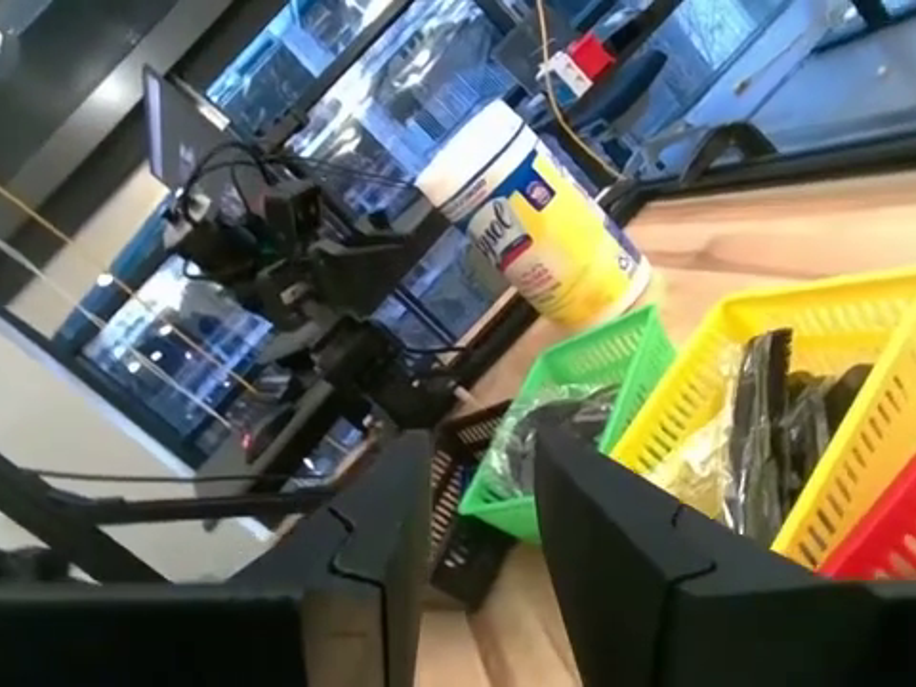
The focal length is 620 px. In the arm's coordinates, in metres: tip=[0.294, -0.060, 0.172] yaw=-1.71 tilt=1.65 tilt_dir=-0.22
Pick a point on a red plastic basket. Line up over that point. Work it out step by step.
Red plastic basket: pixel (913, 537)
Going straight down, the gripper lands: below the picture
Error right in the picture ≈ 0.054 m
Error up in the picture ≈ 0.068 m
Picture right, in the arm's axes = (cos(yaw), sin(yaw)) = (cos(-1.71), sin(-1.71)) = (-0.139, -0.990)
Picture up, in the arm's axes = (-sin(yaw), cos(yaw)) = (0.990, -0.139)
Move = error right × picture right + error up × picture up = 0.054 × (-0.139, -0.990) + 0.068 × (0.990, -0.139) = (0.060, -0.063) m
New position = tip + move = (0.294, -0.060) + (0.060, -0.063) = (0.354, -0.123) m
Length of the move = √(0.060² + (-0.063)²) = 0.087 m
Already lined up (within 0.02 m)? 0.087 ≥ 0.02, so no
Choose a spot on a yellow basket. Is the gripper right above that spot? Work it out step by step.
Yellow basket: pixel (863, 317)
Going straight down, the gripper lands: below the picture
Error right in the picture ≈ 0.121 m
Error up in the picture ≈ 0.169 m
Picture right, in the arm's axes = (cos(yaw), sin(yaw)) = (cos(-1.71), sin(-1.71)) = (-0.139, -0.990)
Picture up, in the arm's axes = (-sin(yaw), cos(yaw)) = (0.990, -0.139)
Move = error right × picture right + error up × picture up = 0.121 × (-0.139, -0.990) + 0.169 × (0.990, -0.139) = (0.150, -0.143) m
New position = tip + move = (0.294, -0.060) + (0.150, -0.143) = (0.444, -0.203) m
Length of the move = √(0.150² + (-0.143)²) = 0.207 m
Lined up (within 0.02 m)? 0.207 ≥ 0.02, so no
